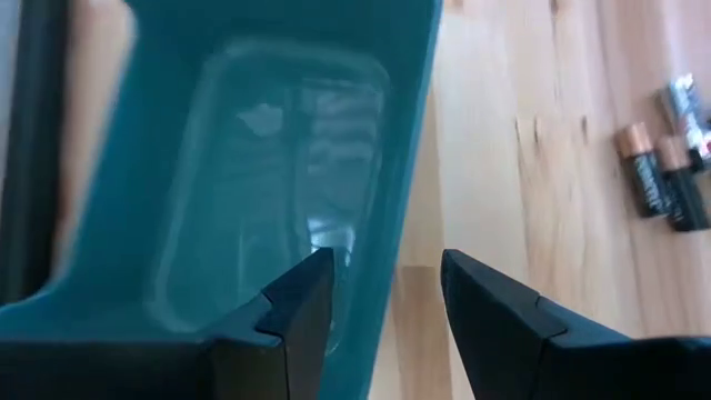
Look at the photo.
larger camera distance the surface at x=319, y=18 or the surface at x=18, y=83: surface at x=18, y=83
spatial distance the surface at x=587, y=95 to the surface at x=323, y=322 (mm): 196
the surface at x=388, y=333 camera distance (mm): 190
